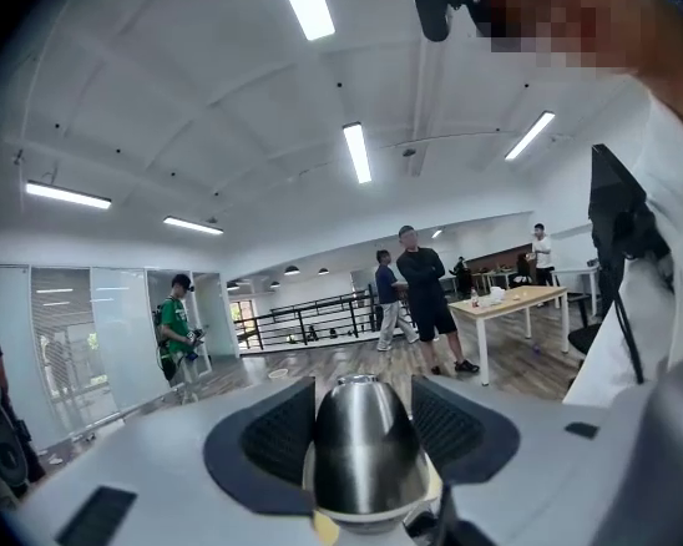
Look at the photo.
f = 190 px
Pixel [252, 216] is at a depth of 182.2 inches.
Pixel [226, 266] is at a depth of 190.4 inches.
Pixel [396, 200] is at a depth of 152.9 inches.
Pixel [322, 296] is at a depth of 236.7 inches.
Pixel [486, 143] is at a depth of 109.3 inches.
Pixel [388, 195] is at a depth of 154.4 inches.
